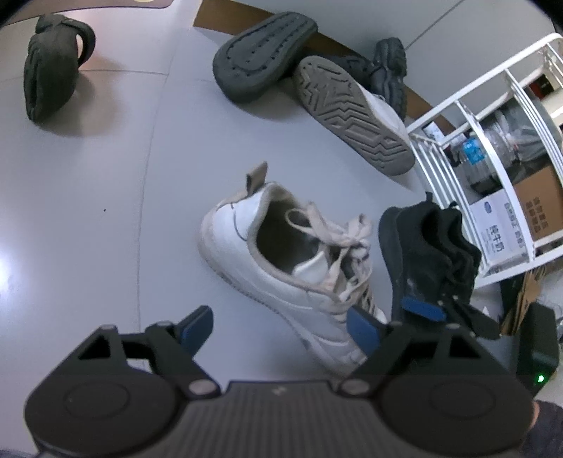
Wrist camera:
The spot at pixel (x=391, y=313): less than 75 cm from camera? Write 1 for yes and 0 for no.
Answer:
1
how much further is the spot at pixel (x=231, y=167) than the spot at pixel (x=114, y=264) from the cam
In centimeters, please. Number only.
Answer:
10.3
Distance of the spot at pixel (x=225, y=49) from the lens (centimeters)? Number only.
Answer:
31.8
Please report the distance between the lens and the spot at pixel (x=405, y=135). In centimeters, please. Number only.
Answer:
43.5
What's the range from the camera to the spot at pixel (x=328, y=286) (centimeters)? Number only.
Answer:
20.3
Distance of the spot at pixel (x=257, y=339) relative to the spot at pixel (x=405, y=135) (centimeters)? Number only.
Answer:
45.3
